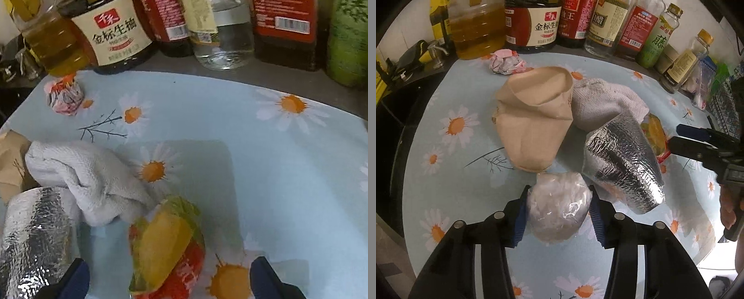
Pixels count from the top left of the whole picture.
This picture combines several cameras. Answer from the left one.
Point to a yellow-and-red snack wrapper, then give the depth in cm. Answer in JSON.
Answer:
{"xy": [166, 253], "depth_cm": 12.8}

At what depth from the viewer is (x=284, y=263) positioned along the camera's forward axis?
12.8cm

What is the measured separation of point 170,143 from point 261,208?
3.57 inches

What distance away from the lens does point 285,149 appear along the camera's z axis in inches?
6.91

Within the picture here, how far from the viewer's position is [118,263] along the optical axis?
15.2 cm

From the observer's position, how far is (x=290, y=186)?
0.515 ft

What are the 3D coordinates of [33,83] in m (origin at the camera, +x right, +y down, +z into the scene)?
(-0.266, -0.133, 0.379)

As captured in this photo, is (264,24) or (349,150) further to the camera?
(264,24)

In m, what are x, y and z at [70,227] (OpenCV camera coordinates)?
(-0.072, 0.048, 0.140)

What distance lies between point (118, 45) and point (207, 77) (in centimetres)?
11.1

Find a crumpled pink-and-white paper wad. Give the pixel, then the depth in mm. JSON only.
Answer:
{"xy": [64, 93], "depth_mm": 252}

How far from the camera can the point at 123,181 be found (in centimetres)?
15.6

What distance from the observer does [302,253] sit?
0.13 meters

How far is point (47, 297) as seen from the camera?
6.9 centimetres

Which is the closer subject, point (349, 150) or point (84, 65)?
point (349, 150)

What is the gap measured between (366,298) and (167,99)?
234mm

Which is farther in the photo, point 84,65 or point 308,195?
point 84,65

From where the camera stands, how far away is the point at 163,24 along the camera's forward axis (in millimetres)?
248

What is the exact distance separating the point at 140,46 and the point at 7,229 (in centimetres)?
24.2
